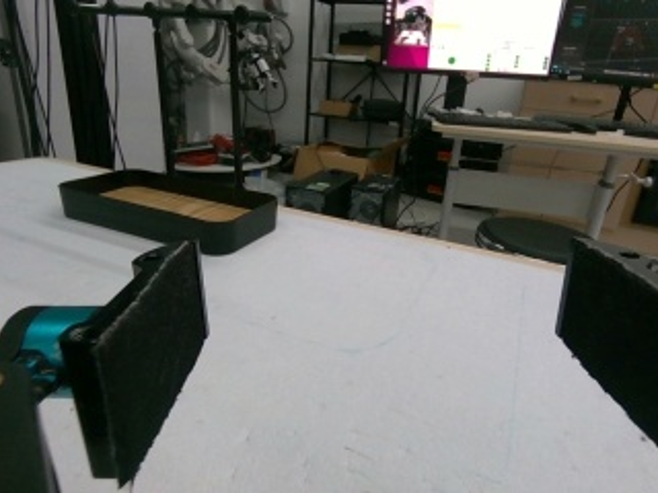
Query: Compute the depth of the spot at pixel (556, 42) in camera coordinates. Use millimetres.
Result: about 1545 mm
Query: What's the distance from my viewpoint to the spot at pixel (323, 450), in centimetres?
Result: about 18.9 cm
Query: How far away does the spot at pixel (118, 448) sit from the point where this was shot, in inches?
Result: about 2.5 in
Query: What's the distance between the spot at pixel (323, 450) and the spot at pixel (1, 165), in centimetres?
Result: about 62.1 cm
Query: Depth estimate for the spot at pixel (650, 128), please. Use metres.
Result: about 1.487 m
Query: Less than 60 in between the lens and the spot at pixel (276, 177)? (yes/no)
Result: no
